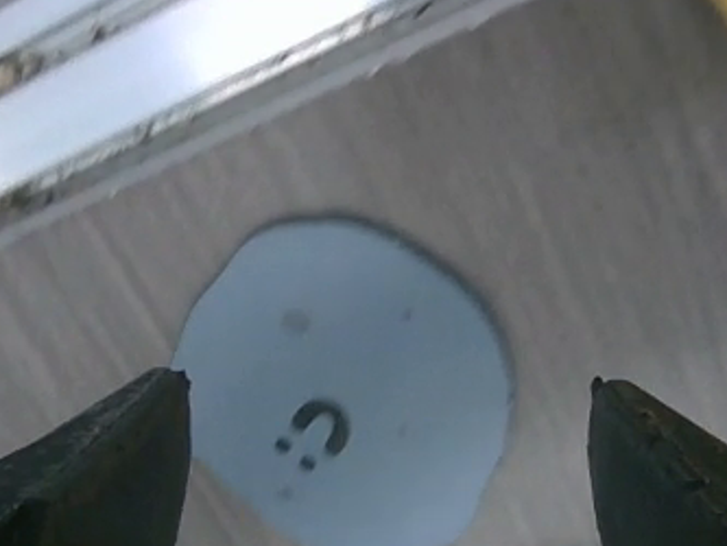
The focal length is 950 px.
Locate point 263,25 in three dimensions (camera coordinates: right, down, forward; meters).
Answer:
(-0.023, -0.057, 0.221)

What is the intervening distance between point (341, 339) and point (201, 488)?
2.38 inches

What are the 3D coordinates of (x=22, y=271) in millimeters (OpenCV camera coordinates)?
(-83, 0, 235)

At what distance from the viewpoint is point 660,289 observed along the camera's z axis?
200mm

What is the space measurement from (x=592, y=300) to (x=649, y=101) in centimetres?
4.4

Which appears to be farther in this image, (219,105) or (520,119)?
(219,105)

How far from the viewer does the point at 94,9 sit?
0.236m

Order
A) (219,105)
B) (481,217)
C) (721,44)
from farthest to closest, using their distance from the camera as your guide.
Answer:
(219,105) → (481,217) → (721,44)

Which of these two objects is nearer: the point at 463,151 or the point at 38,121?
the point at 463,151

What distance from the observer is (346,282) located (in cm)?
21.5

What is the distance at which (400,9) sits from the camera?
8.33 inches

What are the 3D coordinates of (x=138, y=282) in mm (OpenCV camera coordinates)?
(-54, 2, 229)

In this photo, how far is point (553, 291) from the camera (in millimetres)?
206

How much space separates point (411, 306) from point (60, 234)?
3.41 inches

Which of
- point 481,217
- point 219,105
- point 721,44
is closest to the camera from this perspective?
point 721,44

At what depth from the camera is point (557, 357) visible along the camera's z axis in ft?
0.692

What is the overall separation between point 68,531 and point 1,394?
16.7 cm

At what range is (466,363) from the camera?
21.4cm

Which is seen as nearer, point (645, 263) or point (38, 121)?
point (645, 263)

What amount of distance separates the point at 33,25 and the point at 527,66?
0.411ft

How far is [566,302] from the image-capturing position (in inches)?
8.12

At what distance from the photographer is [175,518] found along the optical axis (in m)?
0.141
